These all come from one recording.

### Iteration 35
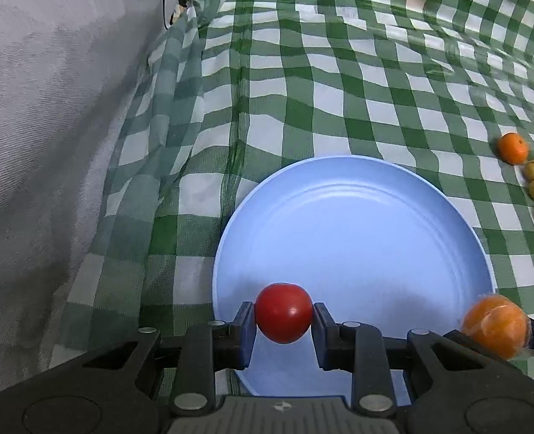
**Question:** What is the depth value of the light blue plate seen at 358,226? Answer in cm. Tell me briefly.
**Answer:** 22.2 cm.

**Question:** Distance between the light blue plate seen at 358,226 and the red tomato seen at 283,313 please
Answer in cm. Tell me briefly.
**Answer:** Just about 11.1 cm.


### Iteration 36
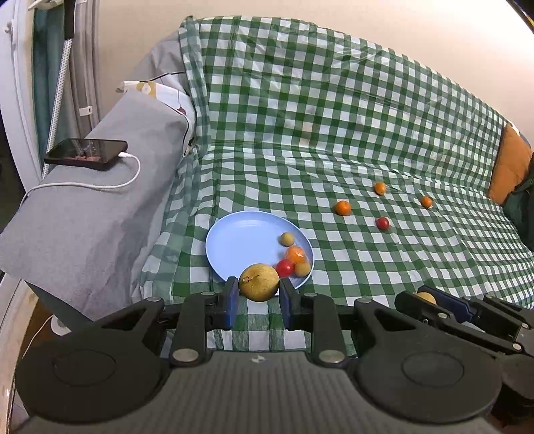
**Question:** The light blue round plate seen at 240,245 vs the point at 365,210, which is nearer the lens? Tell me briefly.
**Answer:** Looks like the light blue round plate seen at 240,245.

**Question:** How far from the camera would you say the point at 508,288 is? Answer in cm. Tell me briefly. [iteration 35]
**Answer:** Somewhere near 20.8 cm.

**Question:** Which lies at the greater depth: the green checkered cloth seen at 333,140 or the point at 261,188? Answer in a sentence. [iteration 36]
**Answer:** The green checkered cloth seen at 333,140 is deeper.

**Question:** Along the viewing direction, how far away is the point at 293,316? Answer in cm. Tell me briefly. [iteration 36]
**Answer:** Depth: 9.9 cm.

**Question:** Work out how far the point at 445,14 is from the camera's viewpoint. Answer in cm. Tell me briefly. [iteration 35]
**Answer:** Around 39.6 cm.

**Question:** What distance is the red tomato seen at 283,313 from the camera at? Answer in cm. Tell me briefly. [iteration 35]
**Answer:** About 13.5 cm.

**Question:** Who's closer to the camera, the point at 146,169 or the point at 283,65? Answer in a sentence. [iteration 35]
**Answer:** It looks like the point at 146,169 is nearer.

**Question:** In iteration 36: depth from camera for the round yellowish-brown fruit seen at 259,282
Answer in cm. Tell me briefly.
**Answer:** Depth: 13.7 cm.

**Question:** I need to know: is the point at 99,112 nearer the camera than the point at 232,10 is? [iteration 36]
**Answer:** no

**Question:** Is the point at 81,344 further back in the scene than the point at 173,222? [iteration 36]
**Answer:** no

